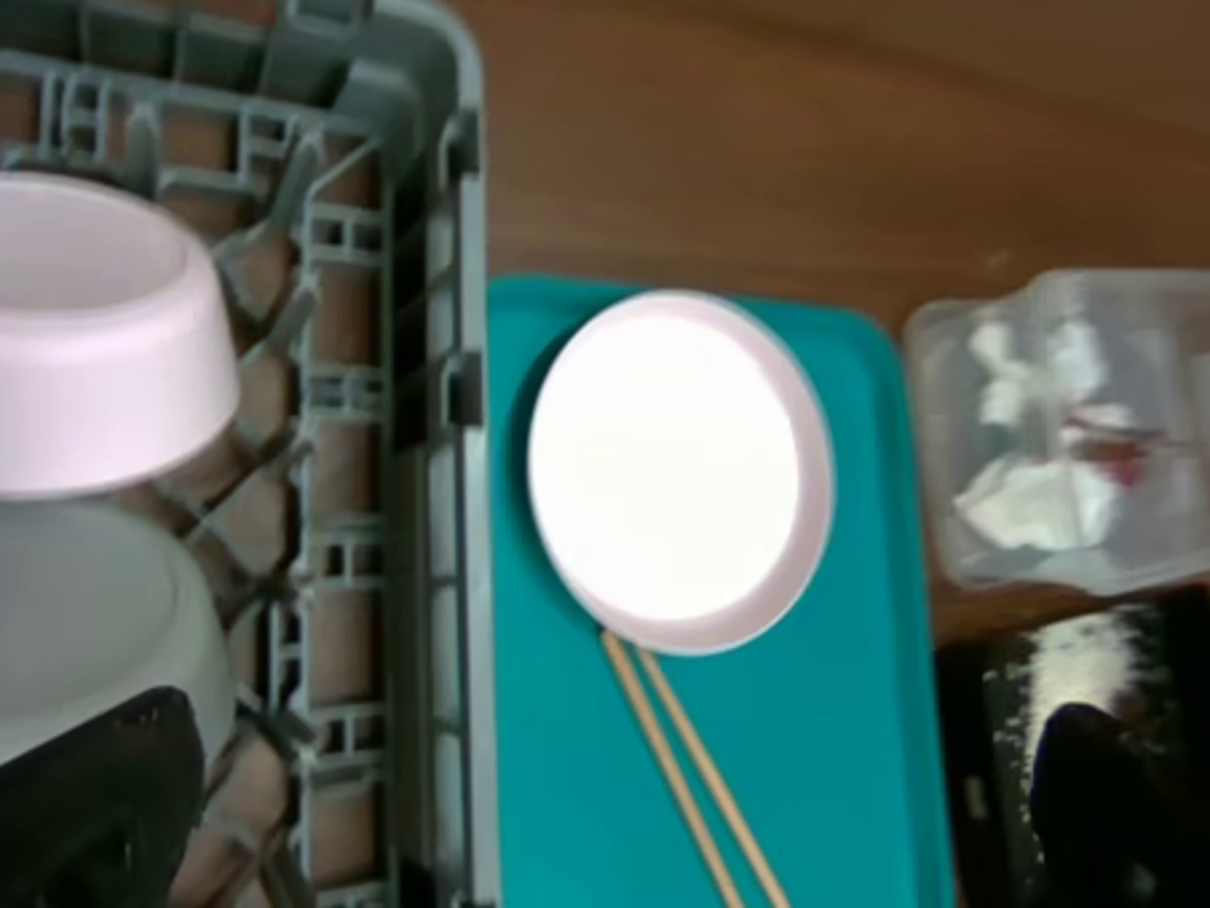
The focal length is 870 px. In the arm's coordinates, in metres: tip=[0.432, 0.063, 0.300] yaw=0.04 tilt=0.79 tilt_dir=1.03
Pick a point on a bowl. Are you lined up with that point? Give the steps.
Bowl: at (20, 368)
Spot straight below the gripper: (263, 623)
Gap right in the picture ≈ -0.079 m
Gap up in the picture ≈ 0.070 m
Picture right, in the arm's axes = (cos(yaw), sin(yaw)) = (cos(0.04), sin(0.04)) = (0.999, 0.040)
Picture up, in the arm's axes = (-sin(yaw), cos(yaw)) = (-0.040, 0.999)
Move = gap right × picture right + gap up × picture up = -0.079 × (0.999, 0.040) + 0.070 × (-0.040, 0.999) = (-0.082, 0.067) m
Target = tip + move = (0.432, 0.063) + (-0.082, 0.067) = (0.350, 0.130) m
Distance to move = √((-0.082)² + 0.067²) = 0.106 m
Lined up (within 0.02 m)? 0.106 ≥ 0.02, so no
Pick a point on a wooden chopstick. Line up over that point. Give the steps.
Wooden chopstick: at (609, 638)
Spot straight below the gripper: (263, 623)
Gap right in the picture ≈ 0.163 m
Gap up in the picture ≈ -0.010 m
Picture right, in the arm's axes = (cos(yaw), sin(yaw)) = (cos(0.04), sin(0.04)) = (0.999, 0.040)
Picture up, in the arm's axes = (-sin(yaw), cos(yaw)) = (-0.040, 0.999)
Move = gap right × picture right + gap up × picture up = 0.163 × (0.999, 0.040) + (-0.010) × (-0.040, 0.999) = (0.163, -0.003) m
Target = tip + move = (0.432, 0.063) + (0.163, -0.003) = (0.595, 0.060) m
Distance to move = √(0.163² + (-0.003)²) = 0.163 m
Lined up already (within 0.02 m)? 0.163 ≥ 0.02, so no
